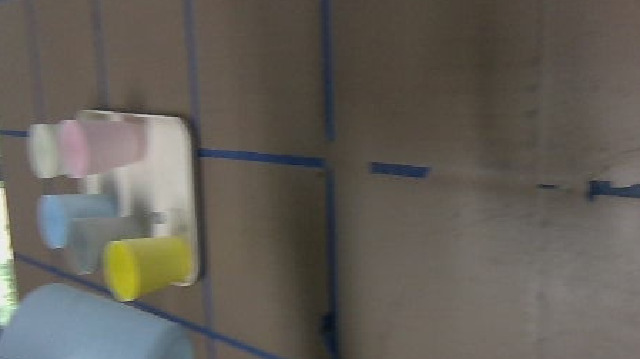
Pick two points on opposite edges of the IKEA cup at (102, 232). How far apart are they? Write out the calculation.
Actual size ~ 9.6 cm
Edges: (67, 257), (124, 217)
Size in the image = sqrt((124 - 67)**2 + (257 - 217)**2) = 70 px
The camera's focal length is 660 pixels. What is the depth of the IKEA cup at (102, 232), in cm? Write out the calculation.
Distance from the camera = focal length * actual size / size in the image = 660 * 9.6 / 70 = 90.5 cm
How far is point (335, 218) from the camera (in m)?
0.671
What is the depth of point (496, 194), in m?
0.538
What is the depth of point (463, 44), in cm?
53.3
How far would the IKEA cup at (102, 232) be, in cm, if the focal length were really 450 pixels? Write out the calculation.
Distance from the camera = focal length * actual size / size in the image = 450 * 9.6 / 70 = 61.7 cm
